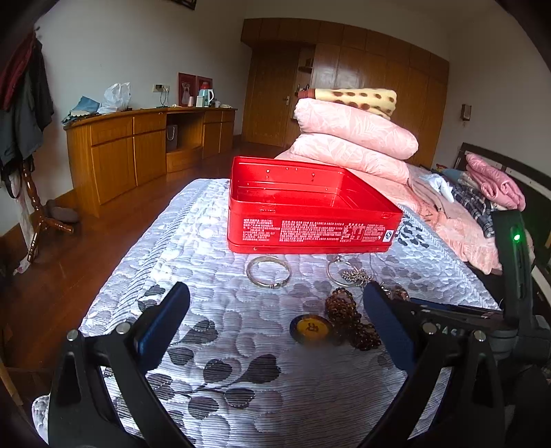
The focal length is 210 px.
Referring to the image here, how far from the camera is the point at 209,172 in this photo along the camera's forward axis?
202.0cm

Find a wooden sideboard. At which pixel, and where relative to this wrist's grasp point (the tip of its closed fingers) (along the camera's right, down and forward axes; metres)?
(138, 152), offset (-1.060, -0.604, 1.164)

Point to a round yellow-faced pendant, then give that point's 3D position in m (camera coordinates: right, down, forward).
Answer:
[311, 329], at (0.029, 0.088, 0.166)

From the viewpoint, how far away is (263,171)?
432mm

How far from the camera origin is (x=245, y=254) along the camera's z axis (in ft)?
0.837

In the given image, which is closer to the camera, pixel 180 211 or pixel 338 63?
pixel 180 211

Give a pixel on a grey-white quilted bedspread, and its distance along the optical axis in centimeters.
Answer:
(241, 379), 12.3 centimeters

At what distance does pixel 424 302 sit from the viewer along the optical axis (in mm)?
177

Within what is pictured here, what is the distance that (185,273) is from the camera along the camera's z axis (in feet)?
0.684

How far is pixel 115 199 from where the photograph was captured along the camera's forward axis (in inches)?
47.49

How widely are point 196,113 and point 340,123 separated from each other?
1.747 metres

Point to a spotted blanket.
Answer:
(358, 98)

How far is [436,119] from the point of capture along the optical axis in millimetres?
2458

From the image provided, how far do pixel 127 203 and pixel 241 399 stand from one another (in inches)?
65.10

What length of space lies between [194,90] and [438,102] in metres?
3.814

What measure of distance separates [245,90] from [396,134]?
12.136 ft

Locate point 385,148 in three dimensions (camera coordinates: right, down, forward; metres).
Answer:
(0.536, -0.385, 0.900)

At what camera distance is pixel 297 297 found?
0.671 ft

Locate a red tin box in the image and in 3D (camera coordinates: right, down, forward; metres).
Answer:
[312, 207], at (0.040, -0.022, 0.236)

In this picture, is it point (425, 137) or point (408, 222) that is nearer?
point (408, 222)

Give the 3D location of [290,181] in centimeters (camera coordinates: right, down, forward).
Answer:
(2.8, -9.9, 45.3)

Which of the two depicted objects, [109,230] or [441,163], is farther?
[441,163]

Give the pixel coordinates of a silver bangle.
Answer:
[269,271]
